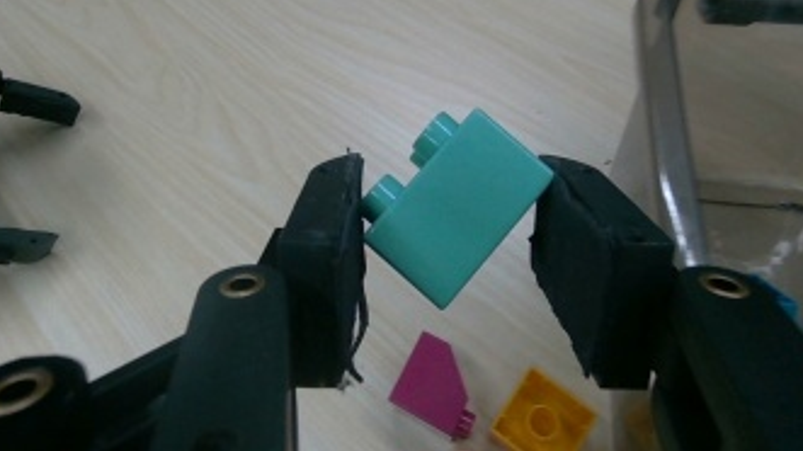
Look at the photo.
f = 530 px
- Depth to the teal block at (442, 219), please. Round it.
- Around 3 inches
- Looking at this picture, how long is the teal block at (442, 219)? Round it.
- Around 1 inch
